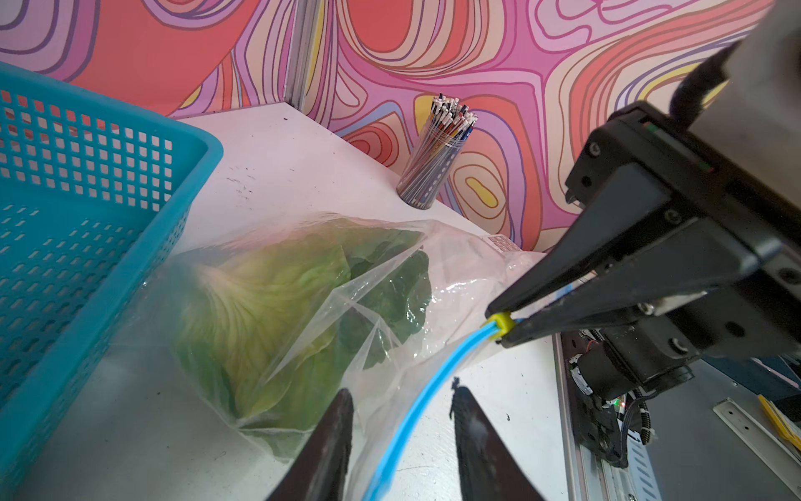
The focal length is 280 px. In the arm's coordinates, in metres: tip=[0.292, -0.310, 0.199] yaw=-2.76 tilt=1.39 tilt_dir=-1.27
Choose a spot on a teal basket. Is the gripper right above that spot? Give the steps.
Teal basket: pixel (107, 169)
Where the gripper would land: (402, 404)
Gap right in the image: about -0.267 m
Gap up in the image: about 0.223 m
Image right, in the arm's axes = (cos(yaw), sin(yaw)) = (cos(-2.76), sin(-2.76)) = (-0.928, -0.372)
Image up, in the arm's axes = (-sin(yaw), cos(yaw)) = (0.372, -0.928)
Move = gap right * image right + gap up * image up = -0.267 * (-0.928, -0.372) + 0.223 * (0.372, -0.928) = (0.331, -0.108) m
Goal = tip + move = (0.292, -0.310) + (0.331, -0.108) = (0.623, -0.418) m
Length of the move = sqrt(0.331^2 + (-0.108)^2) = 0.348 m
Lined up (within 0.02 m)? 0.348 >= 0.02, so no
